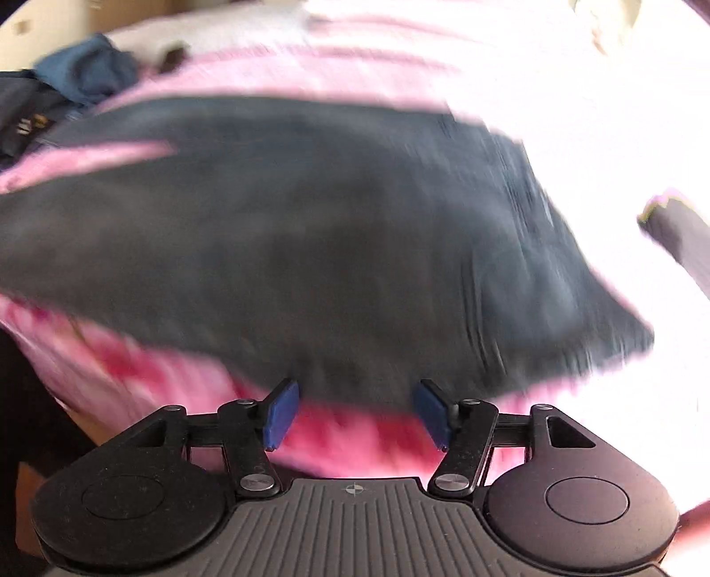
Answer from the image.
The spot at column 192, row 249 sits twenty-two centimetres from the camera.
The distance from the camera to the spot at column 604, row 173 comes out to forty-three centimetres.
How much farther the spot at column 509, row 100 is than the spot at column 80, row 204 from the camera: twenty-nine centimetres.
